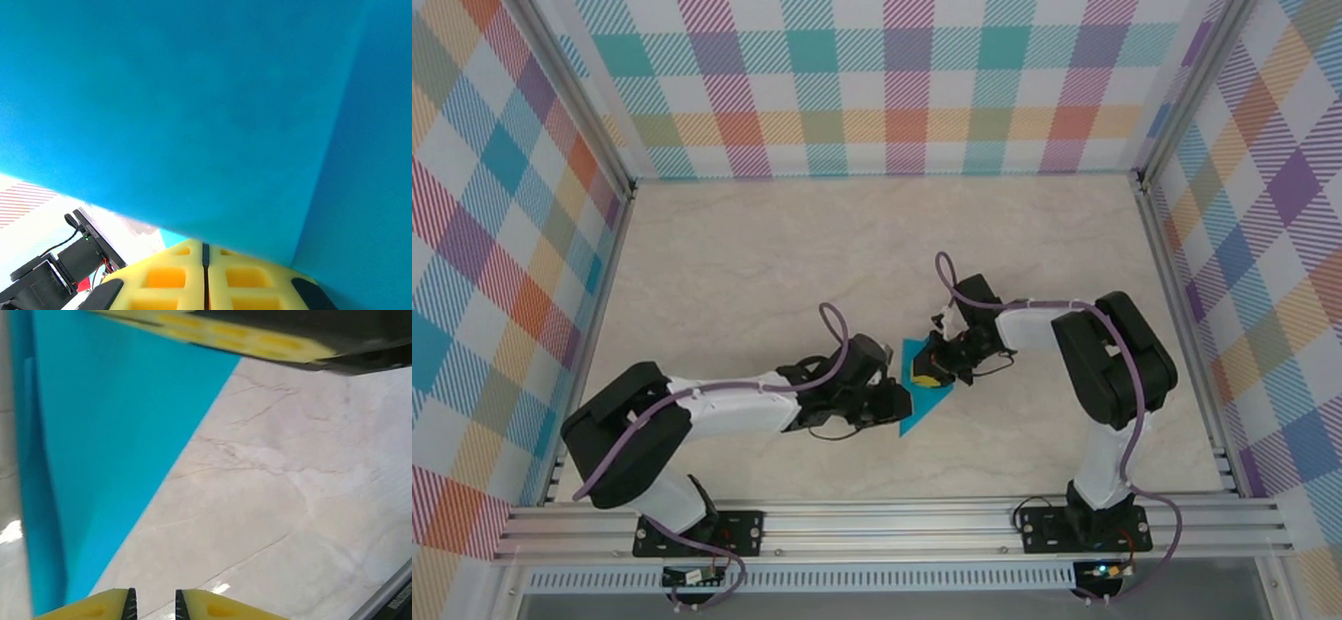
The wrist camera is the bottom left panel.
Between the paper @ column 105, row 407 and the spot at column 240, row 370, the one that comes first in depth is the paper @ column 105, row 407.
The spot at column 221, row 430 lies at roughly 16.1 cm from the camera.
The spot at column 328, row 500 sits 23.8 cm from the camera.
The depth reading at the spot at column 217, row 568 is 17.8 cm.
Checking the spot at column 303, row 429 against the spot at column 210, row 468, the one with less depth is the spot at column 210, row 468.
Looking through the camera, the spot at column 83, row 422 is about 11.4 cm away.
